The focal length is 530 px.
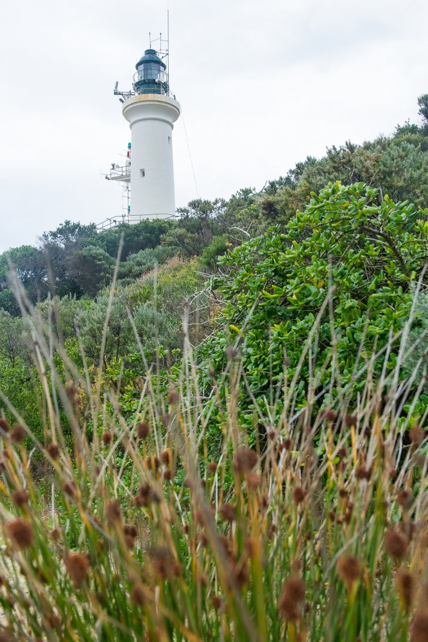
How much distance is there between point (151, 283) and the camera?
10242 mm

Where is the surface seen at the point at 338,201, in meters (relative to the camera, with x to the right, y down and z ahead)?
(0.66, -0.63, 2.80)

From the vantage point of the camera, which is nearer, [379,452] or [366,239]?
[379,452]

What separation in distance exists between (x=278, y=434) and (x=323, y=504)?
2.83 feet

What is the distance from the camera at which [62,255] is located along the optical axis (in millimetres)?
18703

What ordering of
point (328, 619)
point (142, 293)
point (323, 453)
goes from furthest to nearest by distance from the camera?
1. point (142, 293)
2. point (323, 453)
3. point (328, 619)

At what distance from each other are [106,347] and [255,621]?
6.22m

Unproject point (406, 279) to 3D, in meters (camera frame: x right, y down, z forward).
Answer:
(0.92, -0.20, 2.53)

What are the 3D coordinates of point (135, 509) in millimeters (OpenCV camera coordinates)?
(-312, 744, 2094)

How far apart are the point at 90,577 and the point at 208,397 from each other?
1531mm

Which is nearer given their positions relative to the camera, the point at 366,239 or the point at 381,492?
the point at 381,492

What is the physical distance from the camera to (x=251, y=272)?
10.4 ft

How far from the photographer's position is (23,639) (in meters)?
0.97

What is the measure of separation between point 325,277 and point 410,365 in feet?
2.55

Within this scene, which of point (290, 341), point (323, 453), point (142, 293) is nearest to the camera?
point (323, 453)

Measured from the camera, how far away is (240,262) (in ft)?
11.5

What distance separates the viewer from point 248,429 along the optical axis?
8.46ft

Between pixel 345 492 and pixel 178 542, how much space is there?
403 millimetres

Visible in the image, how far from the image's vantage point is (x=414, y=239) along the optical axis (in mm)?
2674

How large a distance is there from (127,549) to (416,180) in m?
7.16

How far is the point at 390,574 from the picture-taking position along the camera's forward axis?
1.06 metres

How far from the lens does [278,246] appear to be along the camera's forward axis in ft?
10.3

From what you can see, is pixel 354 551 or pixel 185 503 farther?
pixel 185 503
